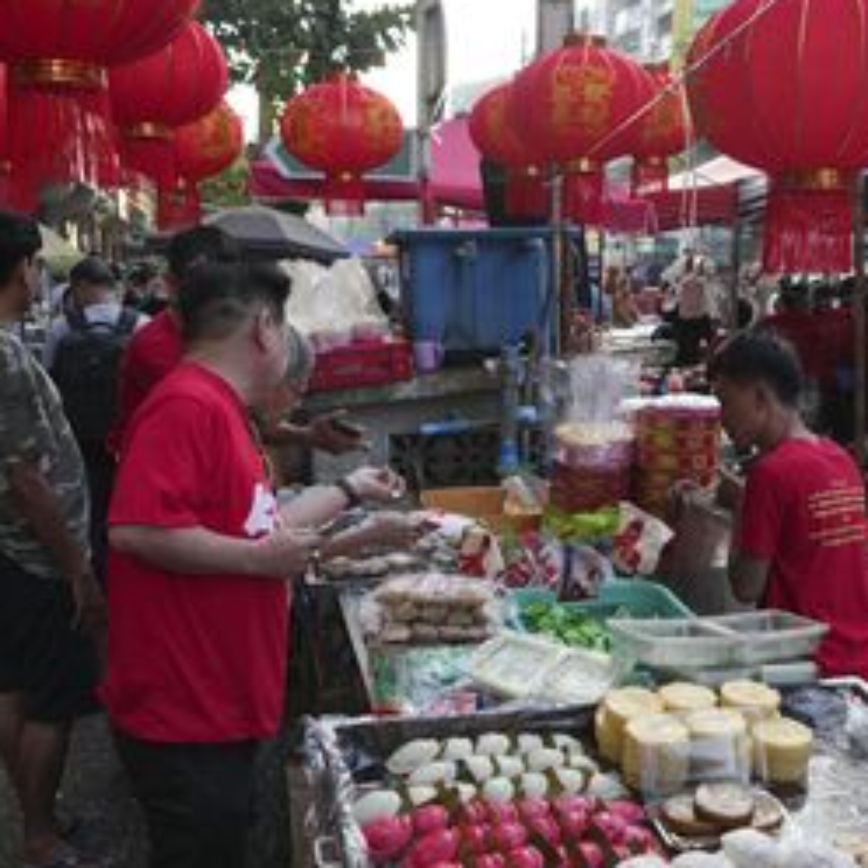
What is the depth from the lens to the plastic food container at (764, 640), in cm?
301.0
